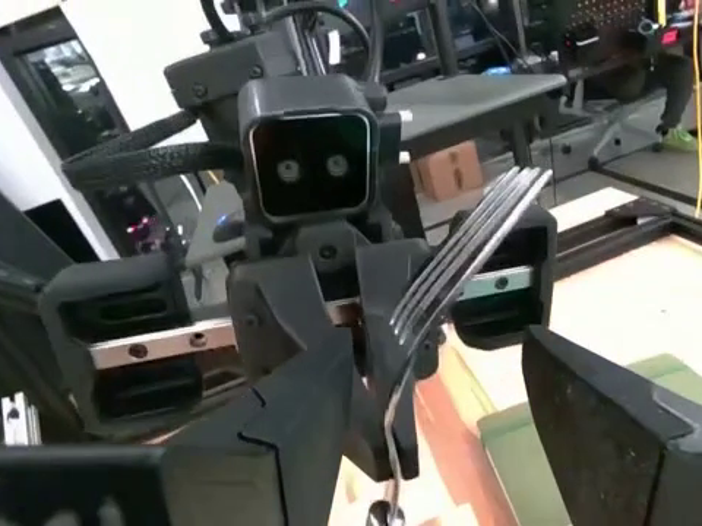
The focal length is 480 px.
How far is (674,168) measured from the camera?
2489mm

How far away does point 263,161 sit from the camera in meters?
0.173

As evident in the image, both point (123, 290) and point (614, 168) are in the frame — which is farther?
point (614, 168)

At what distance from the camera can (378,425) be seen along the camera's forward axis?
129 mm

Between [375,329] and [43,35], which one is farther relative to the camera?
[43,35]

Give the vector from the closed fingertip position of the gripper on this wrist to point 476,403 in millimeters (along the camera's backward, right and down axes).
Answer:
(-304, 90, 108)

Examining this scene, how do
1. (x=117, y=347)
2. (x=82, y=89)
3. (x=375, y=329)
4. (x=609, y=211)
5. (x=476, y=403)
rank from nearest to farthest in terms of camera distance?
(x=375, y=329) → (x=117, y=347) → (x=476, y=403) → (x=609, y=211) → (x=82, y=89)

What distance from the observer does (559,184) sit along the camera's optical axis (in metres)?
2.837

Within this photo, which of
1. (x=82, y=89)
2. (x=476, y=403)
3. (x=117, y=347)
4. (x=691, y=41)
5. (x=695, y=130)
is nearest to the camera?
(x=117, y=347)

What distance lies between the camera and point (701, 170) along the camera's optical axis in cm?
235.5

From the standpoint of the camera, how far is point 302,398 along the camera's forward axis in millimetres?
70

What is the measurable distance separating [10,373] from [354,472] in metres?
0.343

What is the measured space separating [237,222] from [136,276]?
70.7 centimetres

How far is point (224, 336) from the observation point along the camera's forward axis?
178 mm

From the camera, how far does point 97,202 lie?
3171 millimetres

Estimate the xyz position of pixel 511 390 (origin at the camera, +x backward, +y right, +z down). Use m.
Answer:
(-0.410, 0.144, 0.115)

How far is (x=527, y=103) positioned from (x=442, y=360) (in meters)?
0.599

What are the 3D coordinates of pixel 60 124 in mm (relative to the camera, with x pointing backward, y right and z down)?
(-3121, -1798, -863)

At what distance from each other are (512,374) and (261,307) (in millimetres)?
332

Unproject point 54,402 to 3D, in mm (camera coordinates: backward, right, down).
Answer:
(-503, -294, 140)

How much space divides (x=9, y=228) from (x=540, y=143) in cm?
326.0

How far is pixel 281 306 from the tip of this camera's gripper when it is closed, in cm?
6.8

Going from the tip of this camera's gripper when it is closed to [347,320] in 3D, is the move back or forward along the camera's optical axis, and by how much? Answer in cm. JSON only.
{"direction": "forward", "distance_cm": 6.2}

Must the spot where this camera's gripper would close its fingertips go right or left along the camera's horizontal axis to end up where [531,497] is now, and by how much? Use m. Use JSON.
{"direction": "right", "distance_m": 0.104}

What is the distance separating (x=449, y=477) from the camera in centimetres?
35.6

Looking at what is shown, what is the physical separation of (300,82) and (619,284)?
1.452 feet
